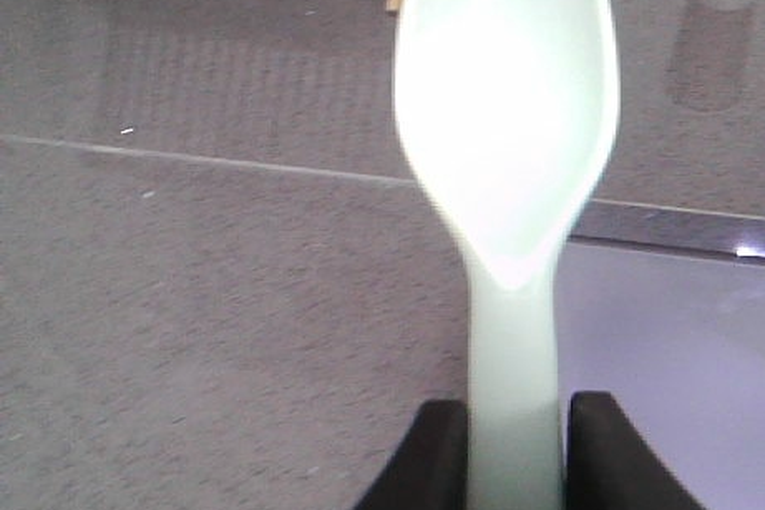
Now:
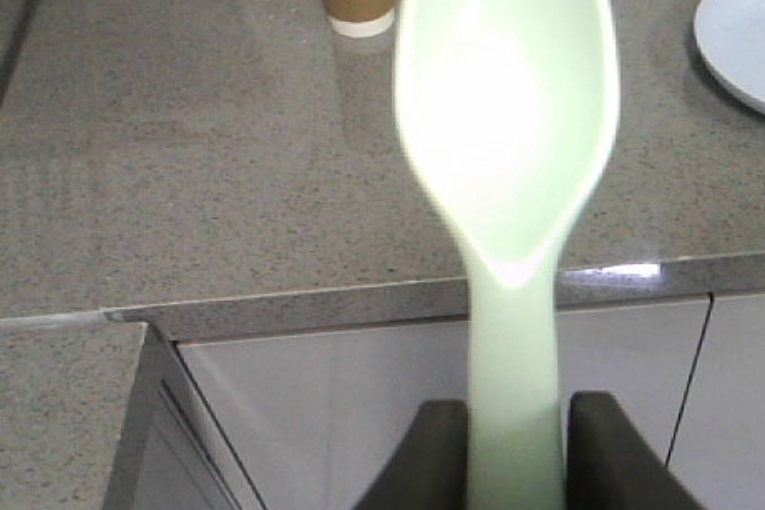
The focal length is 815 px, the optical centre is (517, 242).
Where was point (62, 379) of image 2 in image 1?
hidden
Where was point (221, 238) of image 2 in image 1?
hidden
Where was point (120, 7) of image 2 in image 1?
out of view
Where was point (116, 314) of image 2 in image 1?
hidden
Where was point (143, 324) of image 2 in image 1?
hidden
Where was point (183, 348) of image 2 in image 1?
hidden
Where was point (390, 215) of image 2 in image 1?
[755, 157]
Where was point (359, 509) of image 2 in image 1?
on the gripper
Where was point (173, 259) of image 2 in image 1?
hidden
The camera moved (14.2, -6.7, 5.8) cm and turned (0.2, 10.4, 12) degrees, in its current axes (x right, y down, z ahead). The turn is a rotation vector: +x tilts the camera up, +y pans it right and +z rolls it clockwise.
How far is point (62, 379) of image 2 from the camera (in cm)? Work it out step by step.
In image 1: hidden, so can't triangulate
Estimated depth ≈ 50.3 cm
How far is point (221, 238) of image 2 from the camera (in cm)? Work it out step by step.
In image 1: hidden, so can't triangulate
Estimated depth ≈ 57.7 cm
